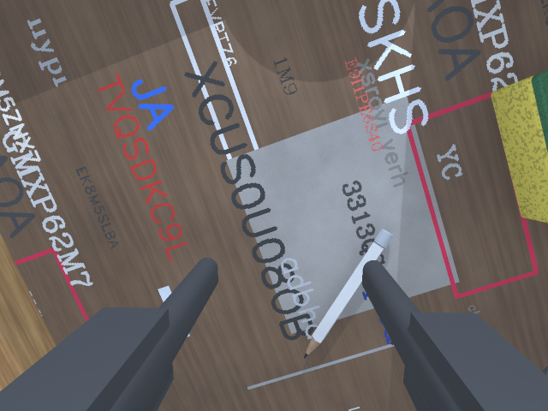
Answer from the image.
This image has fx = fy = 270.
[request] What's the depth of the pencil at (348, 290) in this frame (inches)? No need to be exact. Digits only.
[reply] 8
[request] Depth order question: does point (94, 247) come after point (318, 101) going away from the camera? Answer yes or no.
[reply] yes
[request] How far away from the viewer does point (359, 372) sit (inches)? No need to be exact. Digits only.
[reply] 8
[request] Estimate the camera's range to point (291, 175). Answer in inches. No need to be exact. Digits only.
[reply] 8
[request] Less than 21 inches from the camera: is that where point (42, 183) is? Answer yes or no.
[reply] yes
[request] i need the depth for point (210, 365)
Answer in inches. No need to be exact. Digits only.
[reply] 9
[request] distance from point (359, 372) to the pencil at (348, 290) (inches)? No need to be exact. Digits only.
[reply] 3
